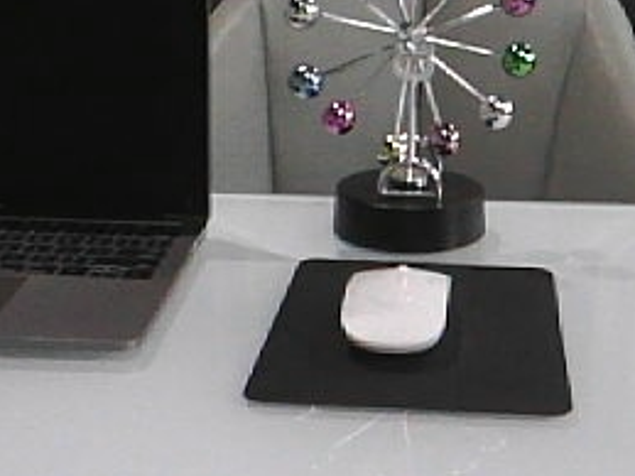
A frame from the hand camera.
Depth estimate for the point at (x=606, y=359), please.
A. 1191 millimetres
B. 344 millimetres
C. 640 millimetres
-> C. 640 millimetres
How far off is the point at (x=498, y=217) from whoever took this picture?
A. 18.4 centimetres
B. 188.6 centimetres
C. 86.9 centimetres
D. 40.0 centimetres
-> C. 86.9 centimetres
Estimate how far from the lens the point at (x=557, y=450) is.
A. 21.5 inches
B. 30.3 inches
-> A. 21.5 inches
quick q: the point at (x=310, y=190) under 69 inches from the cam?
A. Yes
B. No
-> A. Yes
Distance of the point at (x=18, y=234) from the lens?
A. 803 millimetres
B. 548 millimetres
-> A. 803 millimetres
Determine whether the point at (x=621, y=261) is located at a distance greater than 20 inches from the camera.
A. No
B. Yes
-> B. Yes
